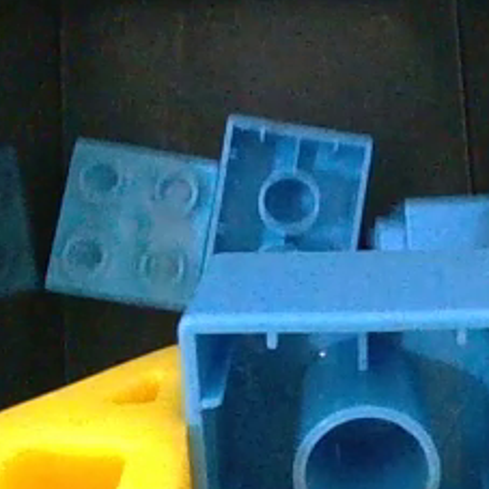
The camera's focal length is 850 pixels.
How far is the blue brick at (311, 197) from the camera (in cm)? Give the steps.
Actual span: about 3.1 cm
Endpoints: (221, 183), (363, 206)
Apparent span = sqrt((363 - 221)^2 + (206 - 183)^2) = 144 px
Depth = focal length * actual span / apparent span = 850 * 3.1 / 144 = 18.3 cm
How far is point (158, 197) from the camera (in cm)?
17.7
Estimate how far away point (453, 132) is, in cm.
20.8
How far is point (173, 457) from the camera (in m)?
0.071
